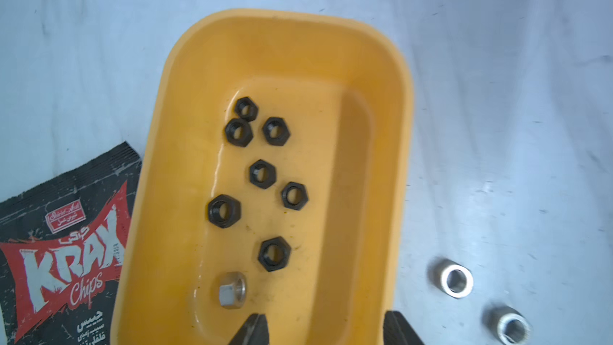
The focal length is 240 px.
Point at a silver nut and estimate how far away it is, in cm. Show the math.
Position in the image: (233, 283)
Endpoints: (219, 290), (246, 290)
Size in the image = 246 - 219 = 27 px
Real size: about 2.0 cm
Distance = focal length * real size / size in the image = 240 * 2.0 / 27 = 17.8 cm
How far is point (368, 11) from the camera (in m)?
0.21
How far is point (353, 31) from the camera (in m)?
0.15
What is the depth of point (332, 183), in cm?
20.0
